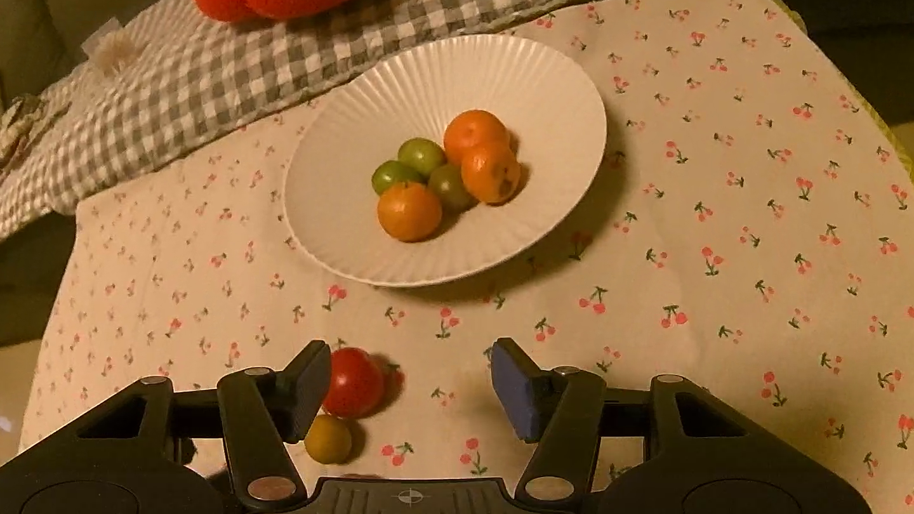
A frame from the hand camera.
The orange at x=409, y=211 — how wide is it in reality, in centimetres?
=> Looks like 3.7 centimetres.
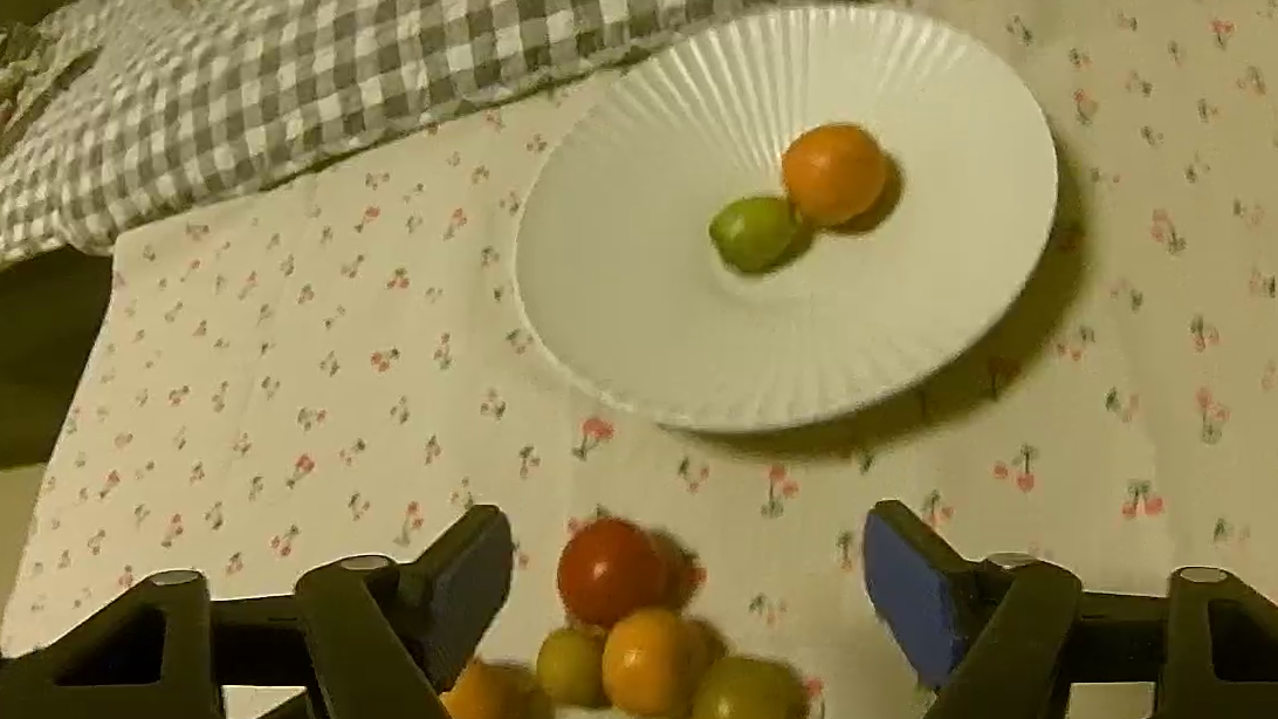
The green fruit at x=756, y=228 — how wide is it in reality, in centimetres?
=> Looks like 3.3 centimetres.
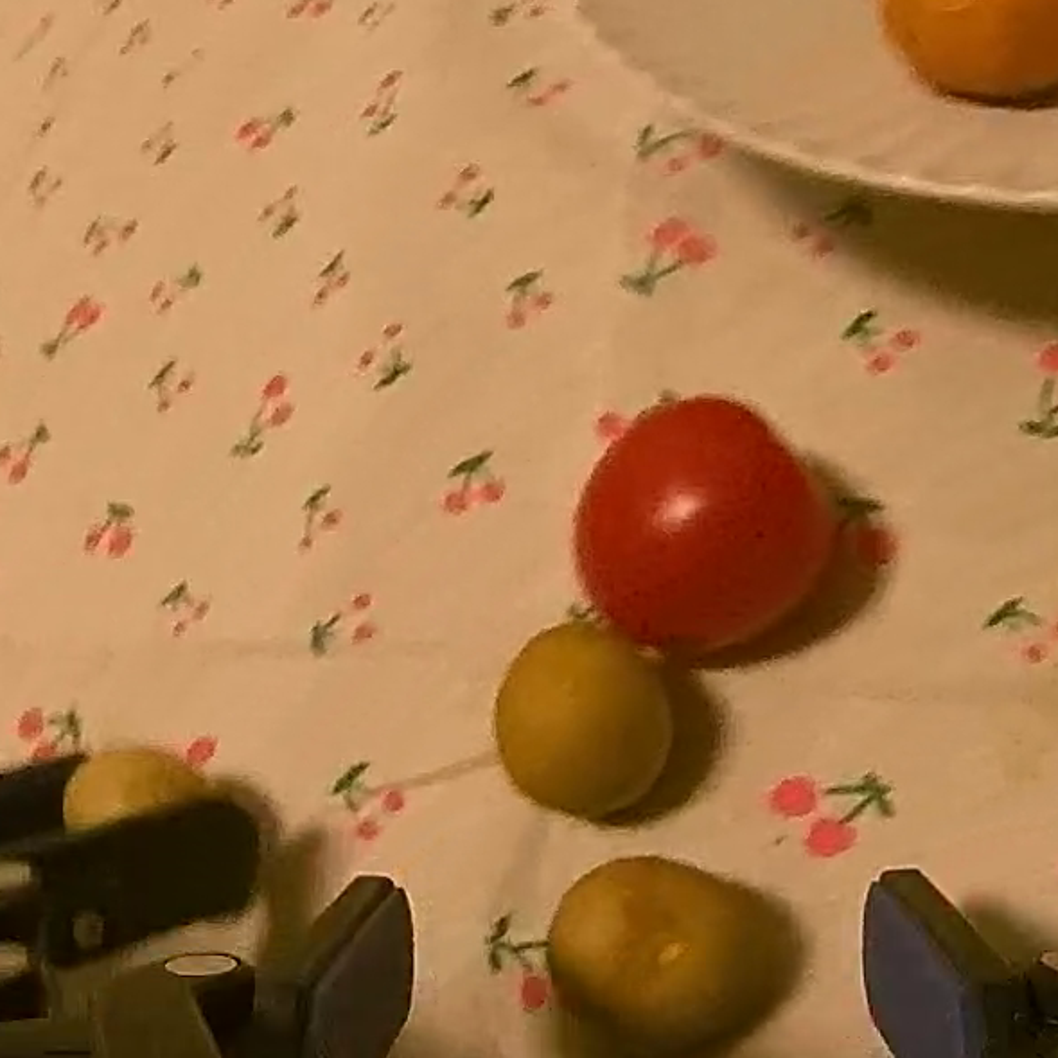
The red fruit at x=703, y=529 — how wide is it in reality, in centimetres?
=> Looks like 3.5 centimetres.
